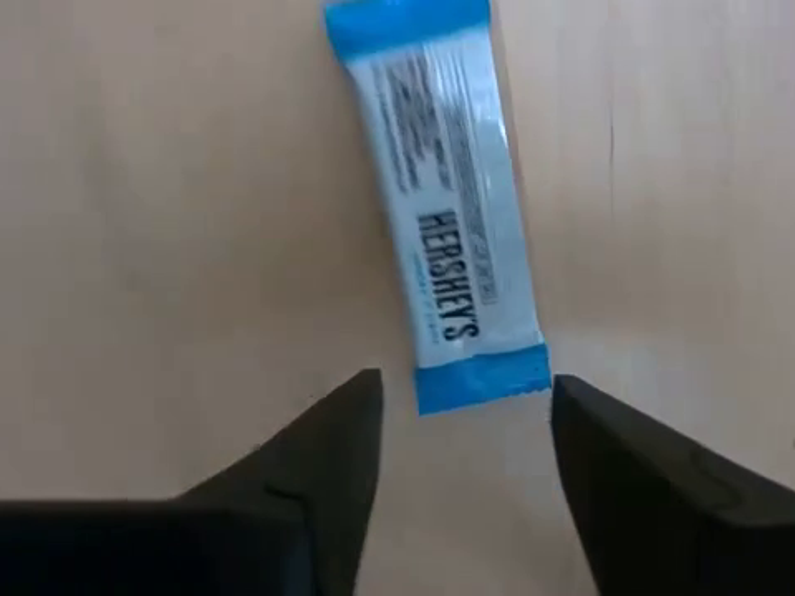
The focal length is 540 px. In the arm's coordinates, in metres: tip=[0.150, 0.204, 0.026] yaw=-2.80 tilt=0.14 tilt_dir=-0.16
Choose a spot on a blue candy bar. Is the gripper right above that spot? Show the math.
Blue candy bar: pixel (444, 206)
Going straight down, the gripper lands at: (479, 355)
Gap right in the picture: about -0.009 m
Gap up in the picture: about 0.035 m
Picture right, in the arm's axes = (cos(yaw), sin(yaw)) = (cos(-2.80), sin(-2.80)) = (-0.942, -0.335)
Picture up, in the arm's axes = (-sin(yaw), cos(yaw)) = (0.335, -0.942)
Move = gap right * picture right + gap up * picture up = -0.009 * (-0.942, -0.335) + 0.035 * (0.335, -0.942) = (0.020, -0.030) m
Target = tip + move = (0.150, 0.204) + (0.020, -0.030) = (0.170, 0.174) m
Distance to move = sqrt(0.020^2 + (-0.030)^2) = 0.036 m
Lined up (within 0.02 m)? 0.036 >= 0.02, so no
